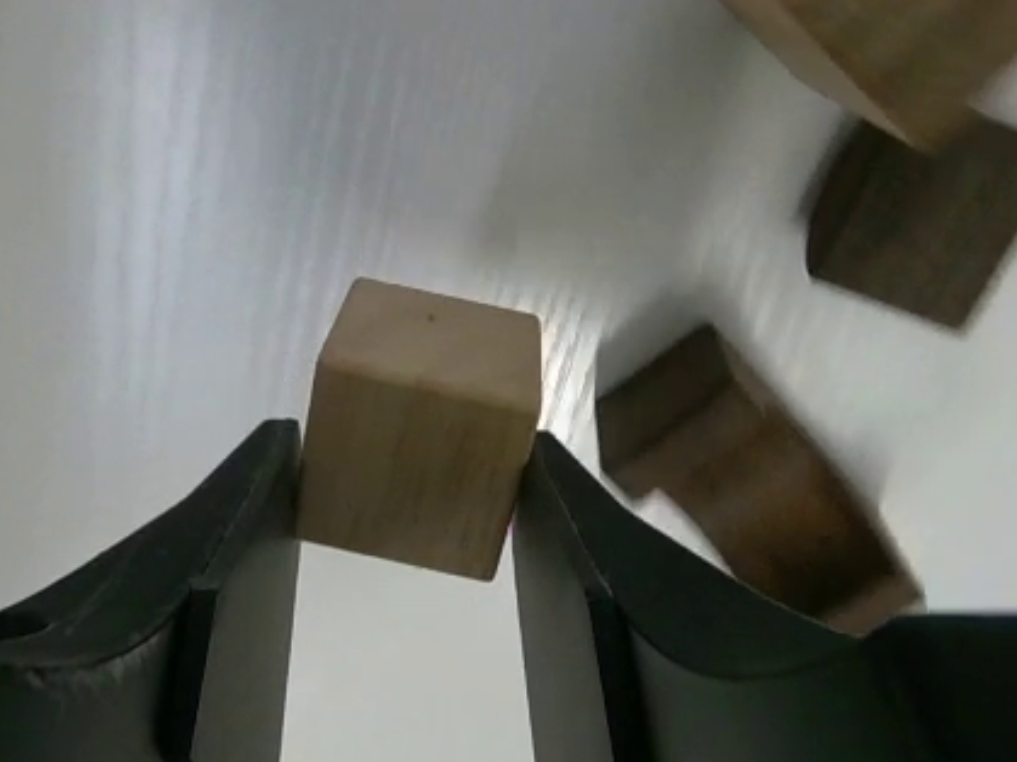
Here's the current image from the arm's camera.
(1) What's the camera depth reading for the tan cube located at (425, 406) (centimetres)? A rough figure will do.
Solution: 13 cm
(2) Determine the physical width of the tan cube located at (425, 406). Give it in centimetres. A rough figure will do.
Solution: 3 cm
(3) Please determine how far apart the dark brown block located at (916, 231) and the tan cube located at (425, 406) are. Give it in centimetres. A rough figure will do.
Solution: 9 cm
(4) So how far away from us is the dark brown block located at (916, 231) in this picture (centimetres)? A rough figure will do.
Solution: 16 cm
